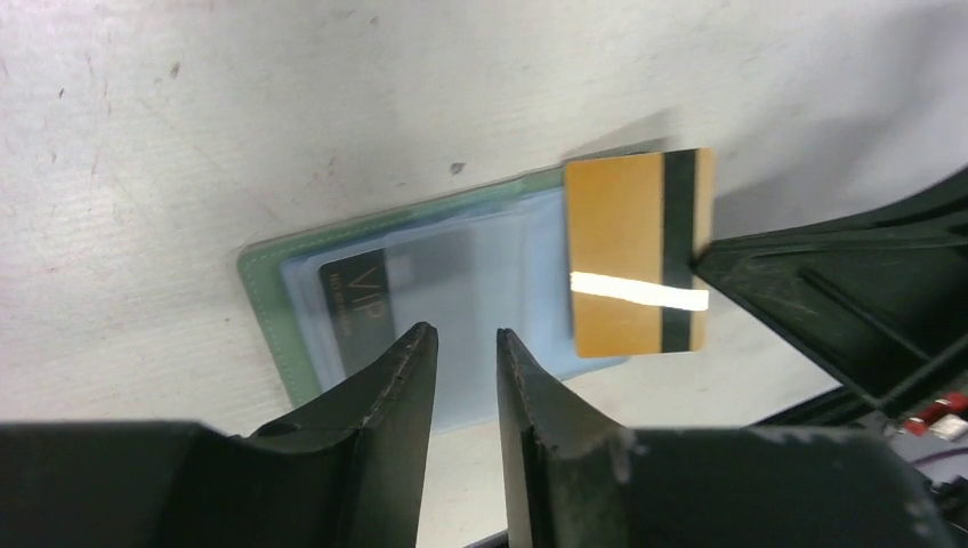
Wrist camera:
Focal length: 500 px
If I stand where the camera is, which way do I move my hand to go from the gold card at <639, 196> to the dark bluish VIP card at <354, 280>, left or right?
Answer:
left
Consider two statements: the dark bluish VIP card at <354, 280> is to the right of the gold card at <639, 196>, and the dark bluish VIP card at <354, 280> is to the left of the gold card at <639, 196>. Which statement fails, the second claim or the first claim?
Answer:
the first claim
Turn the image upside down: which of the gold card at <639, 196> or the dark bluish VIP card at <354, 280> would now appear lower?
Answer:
the gold card
